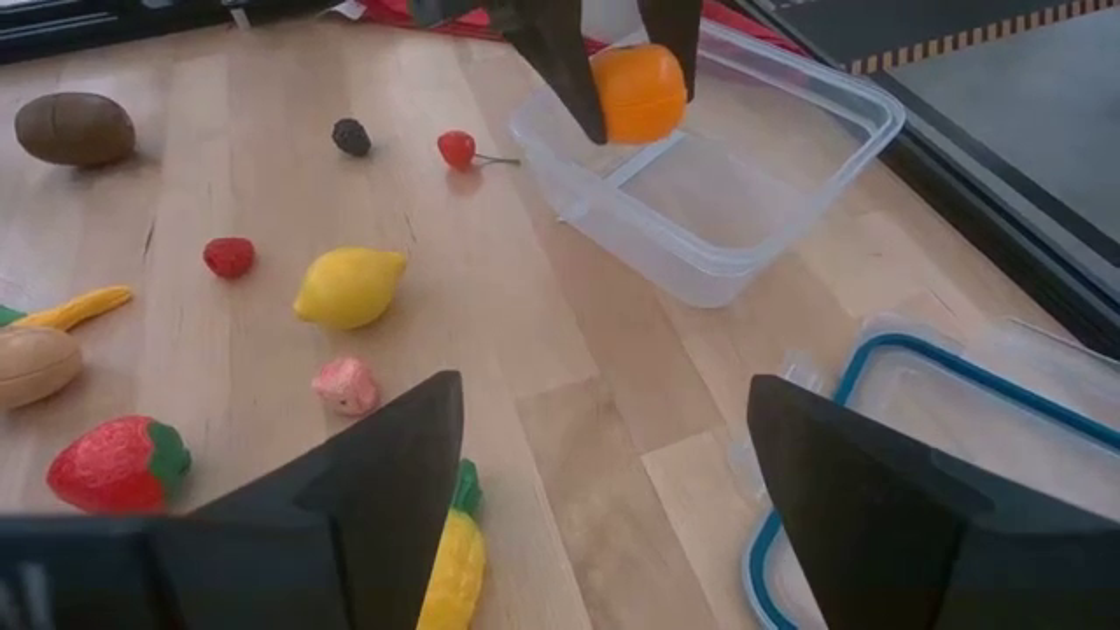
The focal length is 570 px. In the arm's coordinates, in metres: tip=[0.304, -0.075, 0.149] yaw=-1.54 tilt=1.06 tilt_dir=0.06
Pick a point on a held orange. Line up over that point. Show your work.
Held orange: pixel (637, 91)
Spot straight below the gripper: (607, 606)
Offset right in the image ≈ 0.025 m
Offset up in the image ≈ 0.207 m
Image right, in the arm's axes = (cos(yaw), sin(yaw)) = (cos(-1.54), sin(-1.54)) = (0.031, -1.000)
Image up, in the arm's axes = (-sin(yaw), cos(yaw)) = (1.000, 0.031)
Move = offset right · image right + offset up · image up = 0.025 · (0.031, -1.000) + 0.207 · (1.000, 0.031) = (0.208, -0.019) m
Goal = tip + move = (0.304, -0.075) + (0.208, -0.019) = (0.512, -0.094) m
Distance to move = √(0.208² + (-0.019)²) = 0.209 m
Lined up already (within 0.02 m)? 0.209 ≥ 0.02, so no
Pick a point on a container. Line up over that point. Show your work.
Container: pixel (735, 175)
Spot straight below the gripper: (607, 606)
Offset right in the image ≈ 0.100 m
Offset up in the image ≈ 0.259 m
Image right, in the arm's axes = (cos(yaw), sin(yaw)) = (cos(-1.54), sin(-1.54)) = (0.031, -1.000)
Image up, in the arm's axes = (-sin(yaw), cos(yaw)) = (1.000, 0.031)
Move = offset right · image right + offset up · image up = 0.100 · (0.031, -1.000) + 0.259 · (1.000, 0.031) = (0.262, -0.092) m
Goal = tip + move = (0.304, -0.075) + (0.262, -0.092) = (0.566, -0.167) m
Distance to move = √(0.262² + (-0.092)²) = 0.278 m
Lined up already (within 0.02 m)? 0.278 ≥ 0.02, so no
